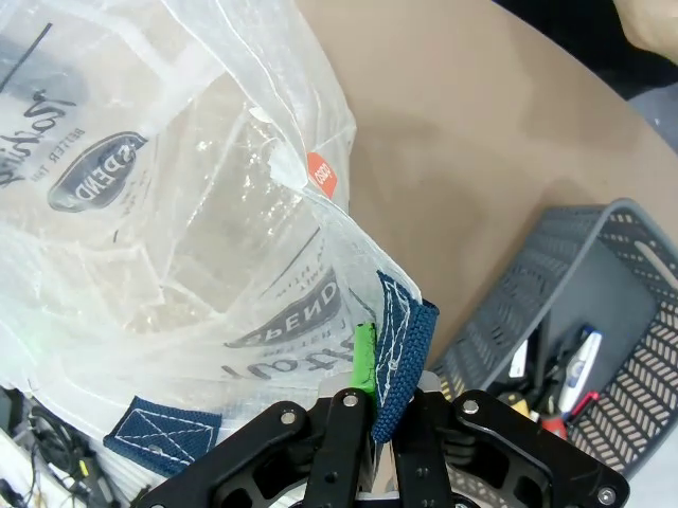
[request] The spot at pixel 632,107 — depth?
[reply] Roughly 0.324 metres
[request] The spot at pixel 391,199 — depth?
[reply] Roughly 0.359 metres
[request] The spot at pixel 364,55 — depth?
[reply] Roughly 0.342 metres
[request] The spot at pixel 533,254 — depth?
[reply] Roughly 0.315 metres
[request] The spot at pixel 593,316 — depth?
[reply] Roughly 0.341 metres
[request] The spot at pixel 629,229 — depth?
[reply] Roughly 0.250 metres
